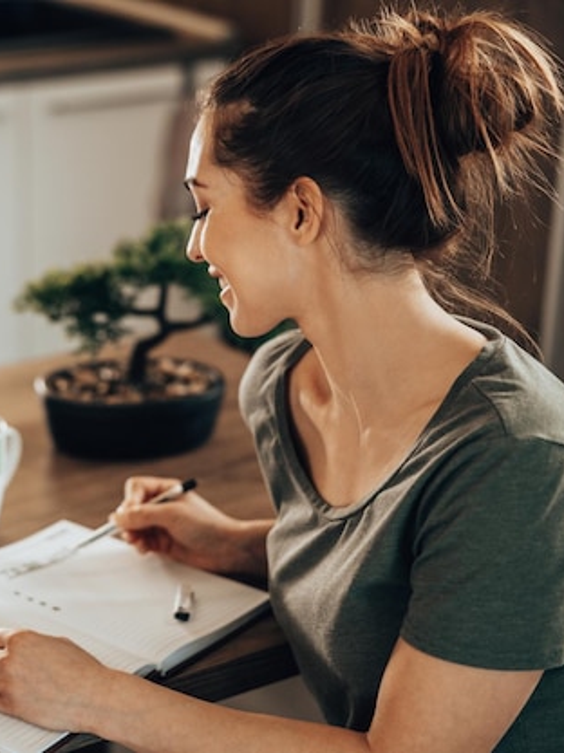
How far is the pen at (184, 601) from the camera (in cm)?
145.5
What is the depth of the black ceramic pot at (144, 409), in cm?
180.1
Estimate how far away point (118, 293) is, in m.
1.84
